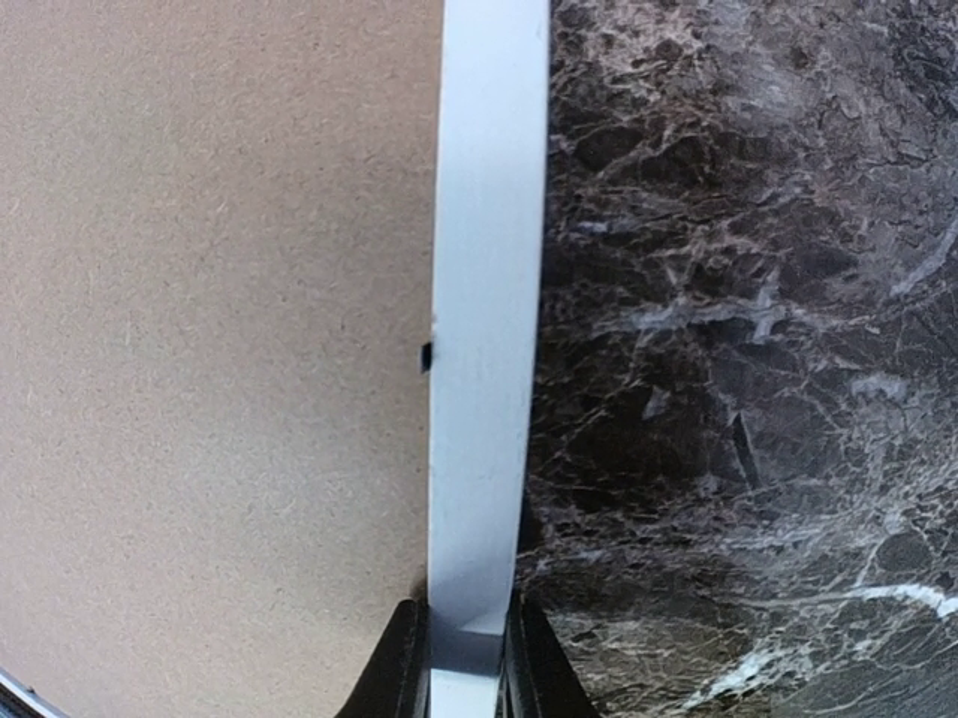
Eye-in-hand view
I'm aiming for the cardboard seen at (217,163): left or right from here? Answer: Left.
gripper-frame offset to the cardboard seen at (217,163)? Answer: 4.4 centimetres left, 8.4 centimetres up, 2.4 centimetres forward.
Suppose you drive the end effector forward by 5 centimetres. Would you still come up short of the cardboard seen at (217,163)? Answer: Nope.
